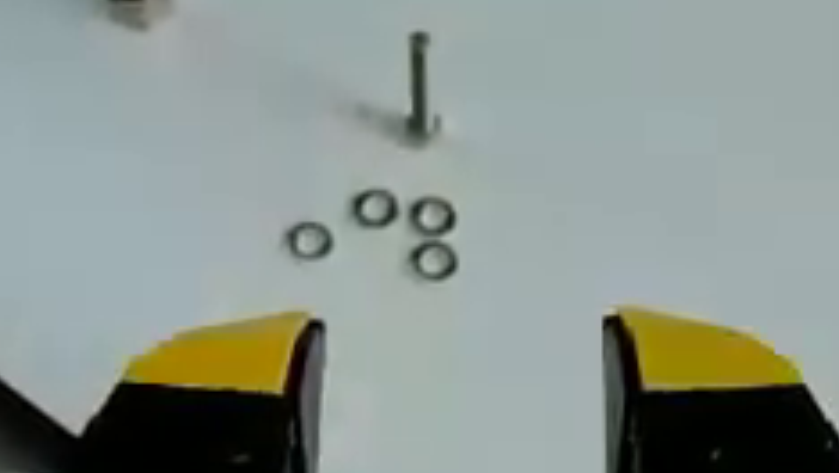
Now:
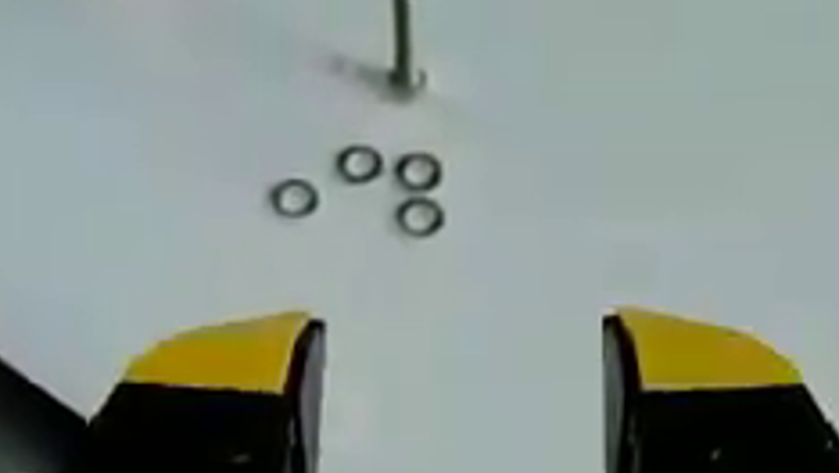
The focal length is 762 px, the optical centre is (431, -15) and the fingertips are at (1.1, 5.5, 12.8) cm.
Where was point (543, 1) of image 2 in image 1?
[558, 45]
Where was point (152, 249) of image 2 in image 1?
[166, 286]
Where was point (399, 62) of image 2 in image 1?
[416, 108]
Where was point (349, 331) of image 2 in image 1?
[352, 342]
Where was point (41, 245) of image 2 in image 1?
[55, 279]
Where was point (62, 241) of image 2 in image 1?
[76, 276]
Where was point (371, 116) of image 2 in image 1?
[386, 160]
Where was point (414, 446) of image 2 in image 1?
out of view
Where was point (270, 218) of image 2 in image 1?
[285, 259]
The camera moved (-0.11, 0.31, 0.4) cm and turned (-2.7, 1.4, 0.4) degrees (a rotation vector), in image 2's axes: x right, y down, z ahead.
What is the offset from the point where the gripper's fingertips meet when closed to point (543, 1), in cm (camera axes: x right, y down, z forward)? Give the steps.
Same point in image 1: (558, 45)
Lens distortion: small
Corrected for the turn = (558, 45) rotated by (2.7, -1.4, -0.4) degrees = (539, 8)
Shift in y = 8 - 1 = 7 px, too small to triangulate
Estimated depth: about 35.4 cm
Right of the camera = (x - centre x) * depth / focal length = (543 - 431) * 35.4 / 762 = 5.2 cm
Down from the camera = (y - centre y) * depth / focal length = (1 - (-15)) * 35.4 / 762 = 0.7 cm
From the fingertips = (right, down, depth) - fingertips = (5.2, 0.7, 35.4) - (1.1, 5.5, 12.8) = (4.1, -4.8, 22.6) cm
Between the fingers? no
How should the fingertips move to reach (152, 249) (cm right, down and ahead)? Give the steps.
Same point in image 1: (166, 286)
Lens distortion: too large to triangulate
Estimated depth: about 26.3 cm
Right of the camera: about -10.6 cm
Down from the camera: about 10.0 cm
From the fingertips = (right, down, depth) - fingertips = (-10.6, 10.0, 26.3) - (1.1, 5.5, 12.8) = (-11.7, 4.5, 13.5) cm
Between the fingers? no
